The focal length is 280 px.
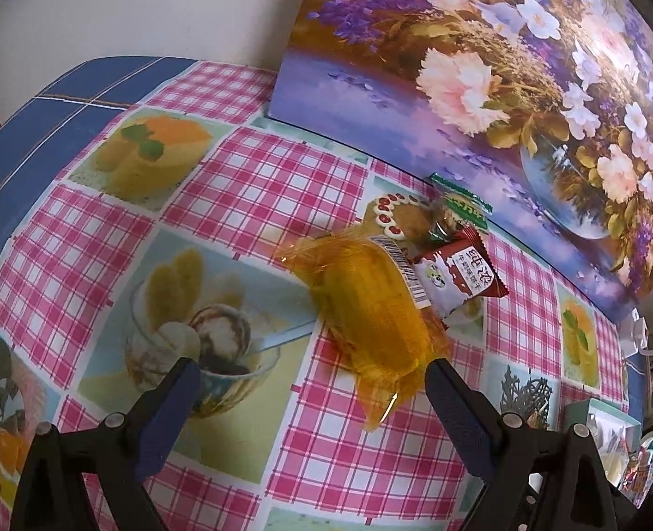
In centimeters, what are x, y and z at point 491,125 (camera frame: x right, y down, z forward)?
(14.8, -12.5, 19.8)

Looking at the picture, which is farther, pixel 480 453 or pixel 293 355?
pixel 293 355

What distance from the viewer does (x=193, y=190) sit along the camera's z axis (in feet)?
0.600

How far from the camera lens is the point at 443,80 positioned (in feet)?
0.611

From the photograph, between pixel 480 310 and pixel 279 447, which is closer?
pixel 279 447

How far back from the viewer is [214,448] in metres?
0.112

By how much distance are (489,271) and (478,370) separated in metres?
0.072

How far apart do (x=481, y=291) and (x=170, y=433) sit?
196 mm

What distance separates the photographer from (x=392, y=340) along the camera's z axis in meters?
0.124

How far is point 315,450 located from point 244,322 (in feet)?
0.263

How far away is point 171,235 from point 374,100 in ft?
0.643

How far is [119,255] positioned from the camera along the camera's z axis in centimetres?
14.6

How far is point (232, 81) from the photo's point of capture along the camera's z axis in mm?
273

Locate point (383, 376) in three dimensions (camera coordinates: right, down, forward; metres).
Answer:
(0.027, 0.052, 0.125)

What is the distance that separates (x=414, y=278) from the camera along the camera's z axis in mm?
145

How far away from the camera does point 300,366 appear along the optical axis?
0.478 feet
